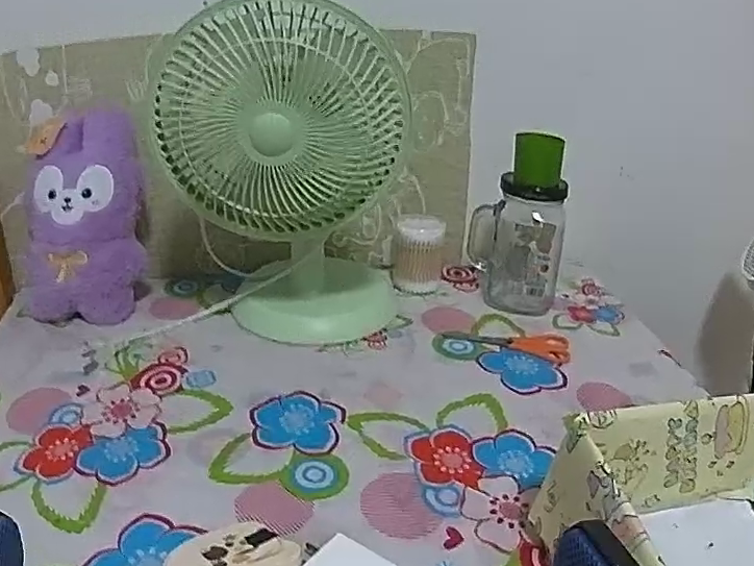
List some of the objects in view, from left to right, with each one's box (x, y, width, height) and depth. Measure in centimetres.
1. purple plush toy: [27, 107, 120, 217]; 62.3 cm
2. orange scissors: [444, 331, 127, 35]; 58.6 cm

